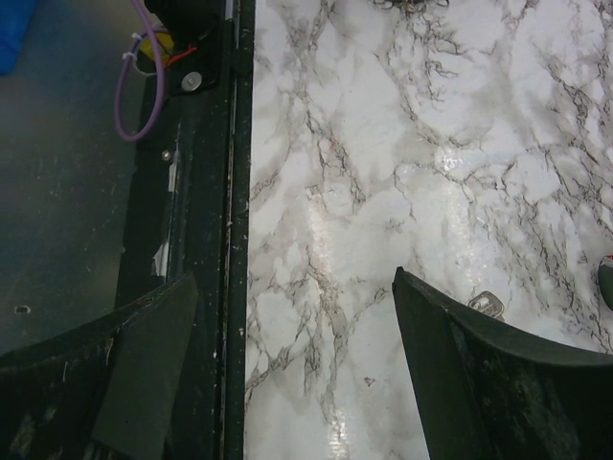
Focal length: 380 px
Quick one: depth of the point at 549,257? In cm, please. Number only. 28.3
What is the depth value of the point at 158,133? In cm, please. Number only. 45.7
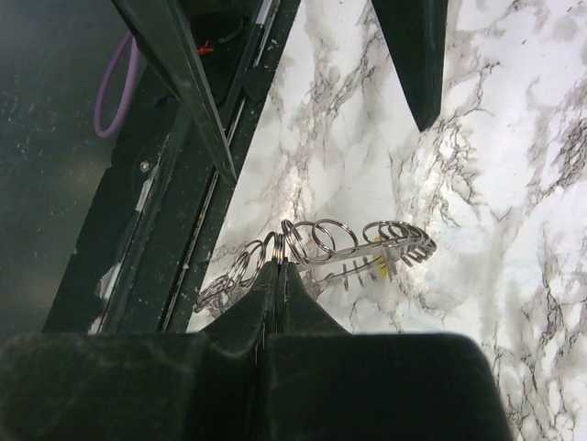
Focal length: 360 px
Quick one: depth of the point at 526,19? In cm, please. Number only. 35.6
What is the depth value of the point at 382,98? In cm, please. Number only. 36.4
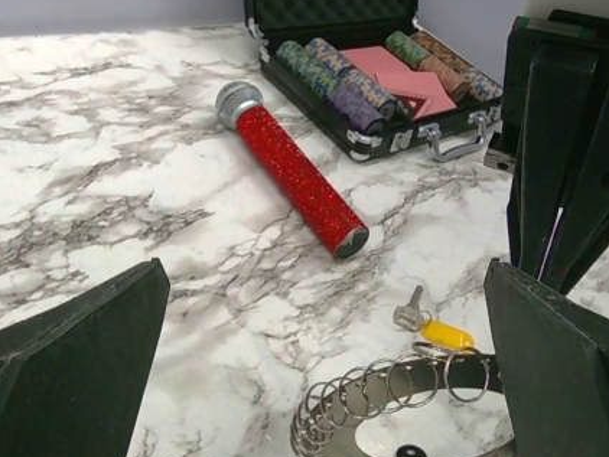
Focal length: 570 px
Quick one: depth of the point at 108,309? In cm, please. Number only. 11.8
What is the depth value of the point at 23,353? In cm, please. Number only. 9.0
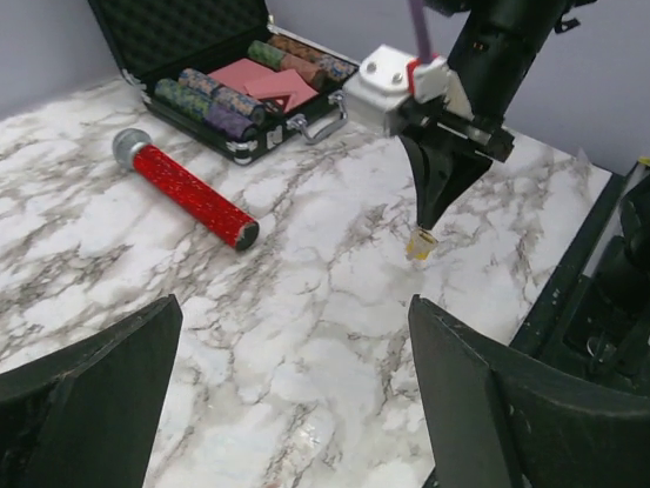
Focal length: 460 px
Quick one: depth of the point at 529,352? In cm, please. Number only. 46.2
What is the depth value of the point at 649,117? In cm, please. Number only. 66.6
